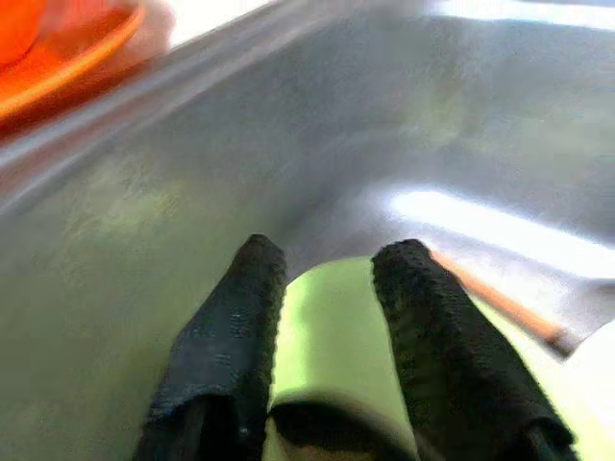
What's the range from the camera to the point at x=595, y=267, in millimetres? 277
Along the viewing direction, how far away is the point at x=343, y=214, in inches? 12.0
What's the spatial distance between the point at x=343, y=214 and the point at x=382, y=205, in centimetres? 3.4
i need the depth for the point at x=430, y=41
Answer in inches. 9.7
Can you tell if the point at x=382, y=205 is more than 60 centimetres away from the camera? No
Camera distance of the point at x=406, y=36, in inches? 9.7
